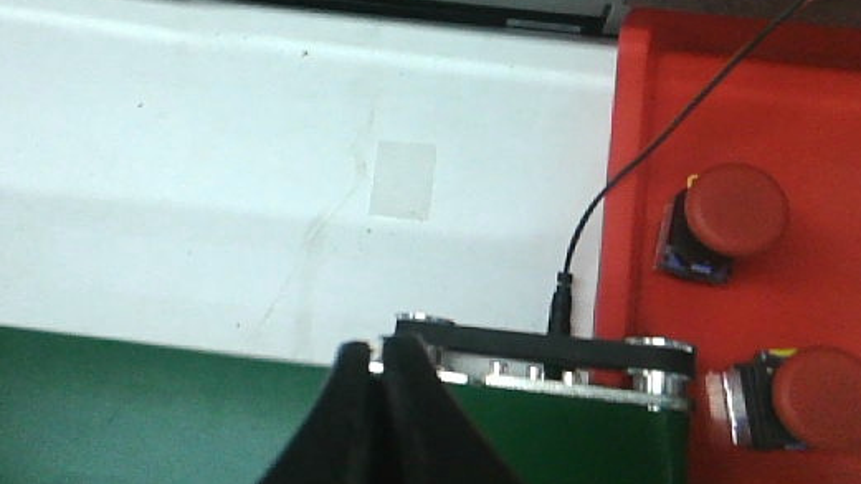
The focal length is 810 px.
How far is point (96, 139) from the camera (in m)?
0.433
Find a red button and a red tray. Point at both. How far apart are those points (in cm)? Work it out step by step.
Red button: at (734, 204), depth ≈ 31.5 cm
Red tray: at (815, 109), depth ≈ 40.0 cm
Difference in the image plane ≈ 8.8 cm
Depth difference = 40.0 - 31.5 = 8.5 cm
Total distance = √(difference in the image plane² + depth difference²) = √(8.8² + 8.5²) = 12.2 cm
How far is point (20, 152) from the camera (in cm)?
43.5
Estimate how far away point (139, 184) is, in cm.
42.4
